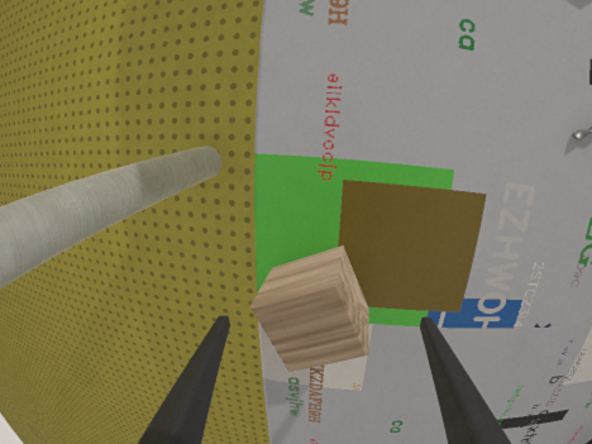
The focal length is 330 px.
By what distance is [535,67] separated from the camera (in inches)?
4.53

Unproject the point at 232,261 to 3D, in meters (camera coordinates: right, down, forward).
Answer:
(-0.189, 0.115, 0.948)

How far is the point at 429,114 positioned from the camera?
13.6 cm

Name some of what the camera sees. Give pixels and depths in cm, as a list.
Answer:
- cube (314, 311): 13.3 cm

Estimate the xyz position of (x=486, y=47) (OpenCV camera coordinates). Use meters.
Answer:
(0.087, -0.083, 0.119)

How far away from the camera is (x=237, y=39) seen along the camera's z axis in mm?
747

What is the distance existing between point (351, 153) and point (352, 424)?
0.192 m

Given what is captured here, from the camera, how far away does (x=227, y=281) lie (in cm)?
97.5

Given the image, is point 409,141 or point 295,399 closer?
point 409,141

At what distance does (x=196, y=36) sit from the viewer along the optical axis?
762 mm

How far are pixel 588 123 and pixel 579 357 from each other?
0.544 feet

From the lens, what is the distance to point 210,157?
802mm

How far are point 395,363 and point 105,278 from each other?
122.0 centimetres

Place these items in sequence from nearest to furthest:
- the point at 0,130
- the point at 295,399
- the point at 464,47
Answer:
the point at 464,47 → the point at 295,399 → the point at 0,130

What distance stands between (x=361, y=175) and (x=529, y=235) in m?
0.098

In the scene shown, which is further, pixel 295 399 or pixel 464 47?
pixel 295 399

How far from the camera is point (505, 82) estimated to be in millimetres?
122

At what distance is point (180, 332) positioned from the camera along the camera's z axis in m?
1.093
